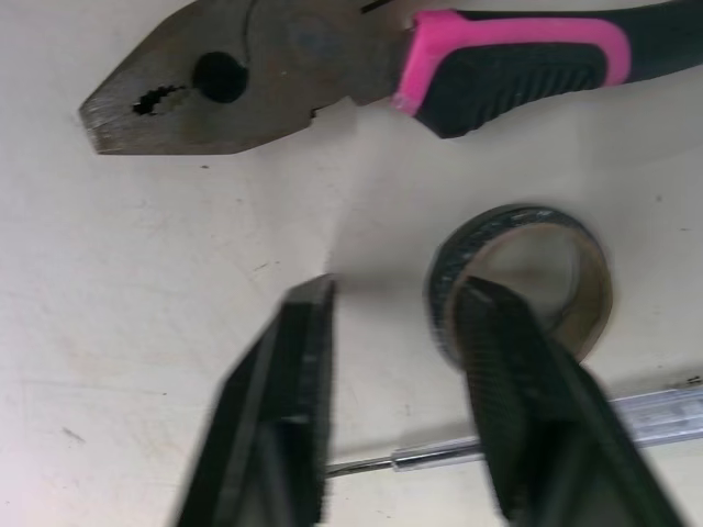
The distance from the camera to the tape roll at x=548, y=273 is 4.1 inches.
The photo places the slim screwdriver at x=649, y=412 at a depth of 4.8 inches.
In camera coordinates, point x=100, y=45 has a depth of 3.2 inches.
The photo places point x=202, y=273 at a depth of 4.0 inches.
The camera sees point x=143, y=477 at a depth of 4.9 inches.
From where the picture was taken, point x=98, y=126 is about 3.1 inches away.
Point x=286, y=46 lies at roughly 3.0 inches from the camera.
